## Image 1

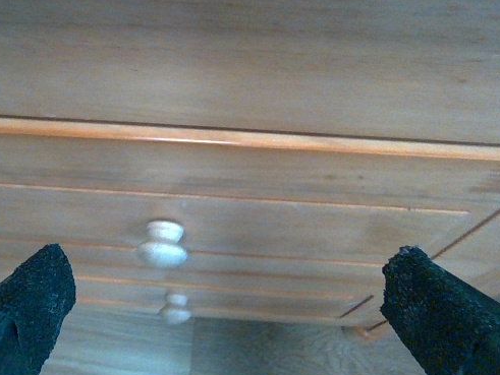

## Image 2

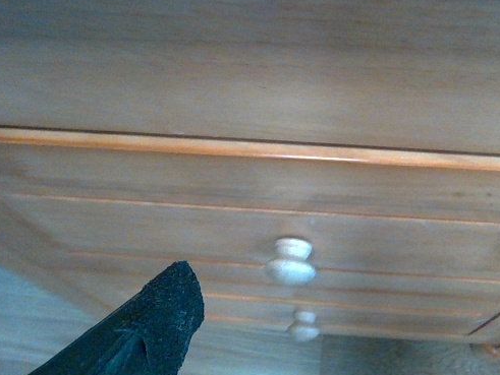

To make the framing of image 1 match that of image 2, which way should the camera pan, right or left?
Left.
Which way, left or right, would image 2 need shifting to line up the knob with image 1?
Left.
